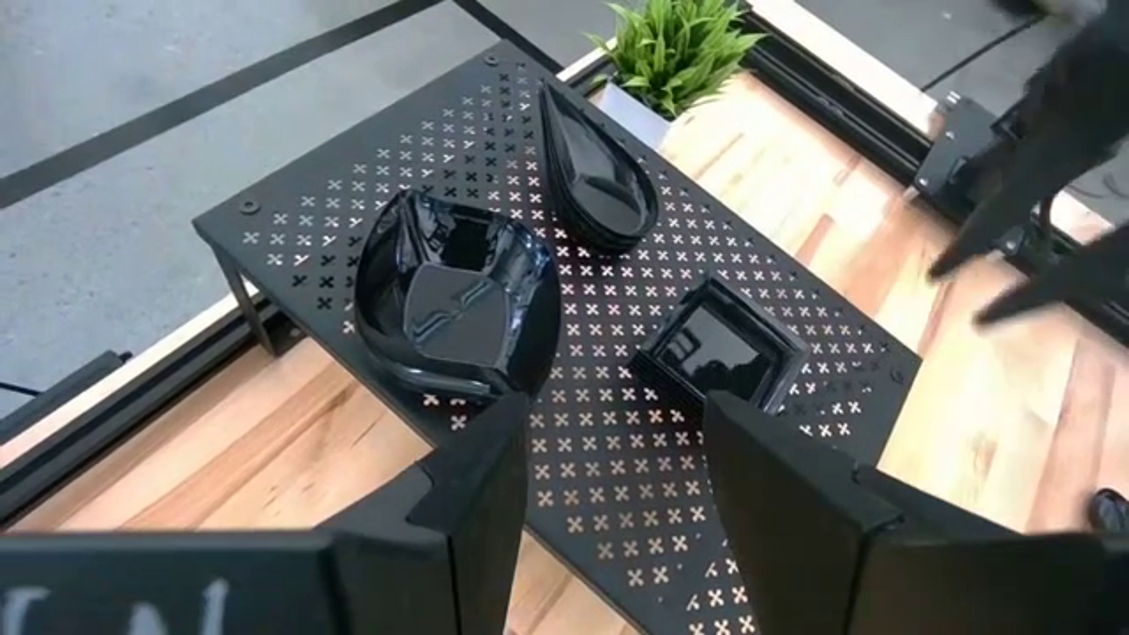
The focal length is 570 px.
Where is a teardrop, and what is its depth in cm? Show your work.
Position in the image: (598, 168)
Edge pixels: (543, 137), (643, 237)
Size in pixels = sqrt((643 - 543)**2 + (237 - 137)**2) = 141 px
Actual size ~ 7.2 cm
Distance = focal length * actual size / size in pixels = 570 * 7.2 / 141 = 29.1 cm
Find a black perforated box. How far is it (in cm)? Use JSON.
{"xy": [584, 448], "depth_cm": 25.1}
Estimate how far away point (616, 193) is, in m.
0.287
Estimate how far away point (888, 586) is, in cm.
5.4
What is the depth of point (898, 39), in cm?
243.8
